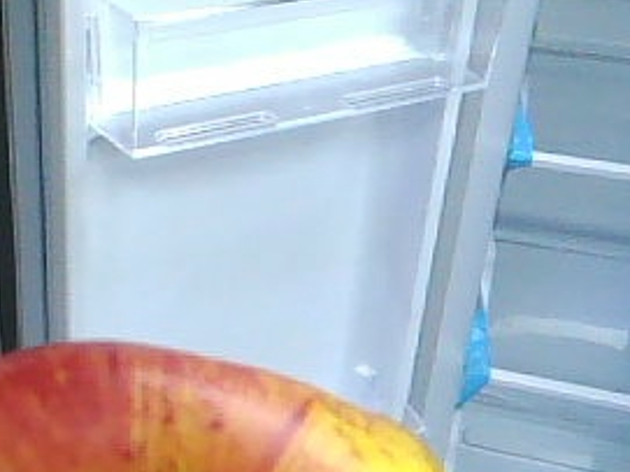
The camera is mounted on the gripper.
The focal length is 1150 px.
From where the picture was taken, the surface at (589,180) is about 150 cm away.
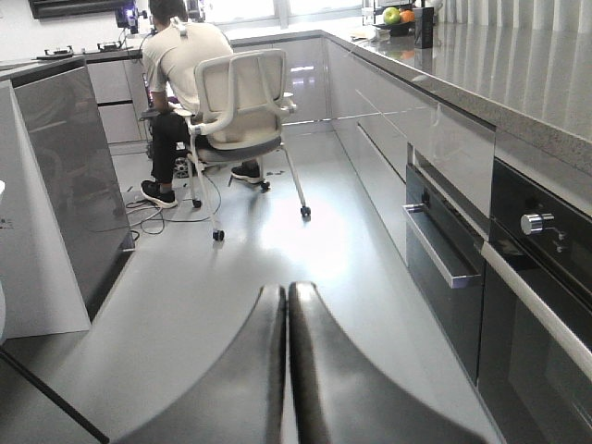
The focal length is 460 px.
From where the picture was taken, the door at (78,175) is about 176 cm away.
